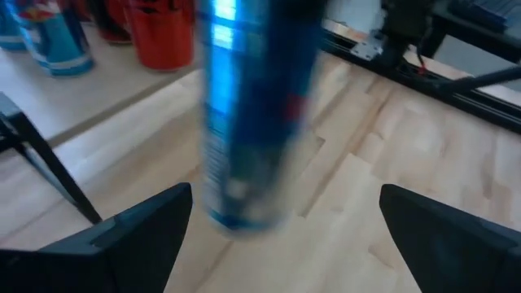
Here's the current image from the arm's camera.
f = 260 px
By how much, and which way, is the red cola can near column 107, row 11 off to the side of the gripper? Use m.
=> For the red cola can near column 107, row 11: 0.190 m to the left.
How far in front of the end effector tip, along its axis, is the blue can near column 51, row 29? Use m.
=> 0.170 m or so.
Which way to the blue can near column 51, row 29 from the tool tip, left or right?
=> Should be left.
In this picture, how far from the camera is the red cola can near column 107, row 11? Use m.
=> The depth is 0.302 m.
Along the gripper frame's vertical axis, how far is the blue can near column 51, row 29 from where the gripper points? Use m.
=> For the arm to point straight at the blue can near column 51, row 29, its up/down shift in the gripper frame is 0.077 m up.
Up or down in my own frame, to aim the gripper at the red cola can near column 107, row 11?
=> For pointing at the red cola can near column 107, row 11, the required vertical shift in the end effector's frame is up.
